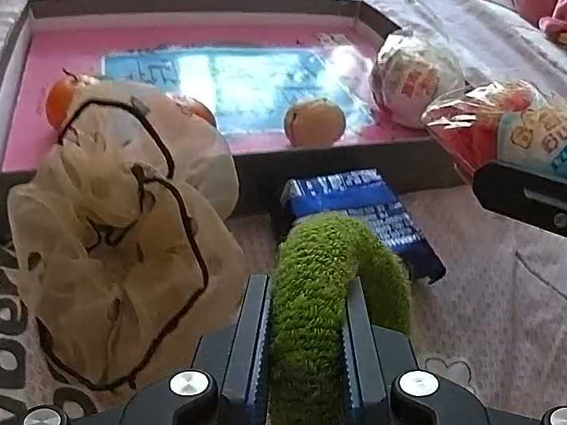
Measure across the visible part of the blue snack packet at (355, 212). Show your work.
True span ~ 6.4 cm
Edges: (282, 190), (421, 233)
Apparent span = sqrt((421 - 282)**2 + (233 - 190)**2) = 145 px
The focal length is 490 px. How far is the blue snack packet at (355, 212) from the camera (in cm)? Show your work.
Distance = focal length * true span / apparent span = 490 * 6.4 / 145 = 21.6 cm
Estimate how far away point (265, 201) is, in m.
0.225
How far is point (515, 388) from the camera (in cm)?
17.8
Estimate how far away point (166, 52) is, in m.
0.343
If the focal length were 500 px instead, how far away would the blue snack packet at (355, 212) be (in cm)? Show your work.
Distance = focal length * true span / apparent span = 500 * 6.4 / 145 = 22.1 cm
